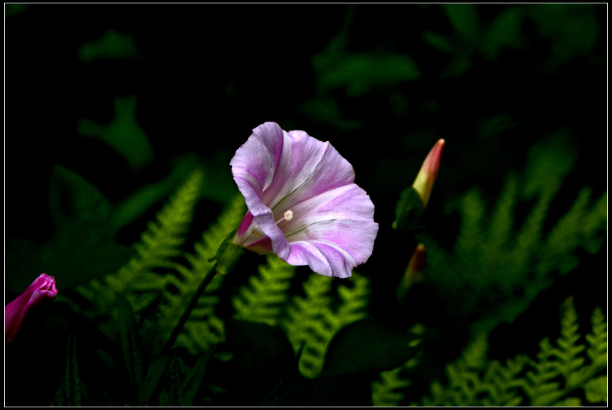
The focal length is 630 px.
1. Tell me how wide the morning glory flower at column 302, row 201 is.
Roughly 0.053 metres.
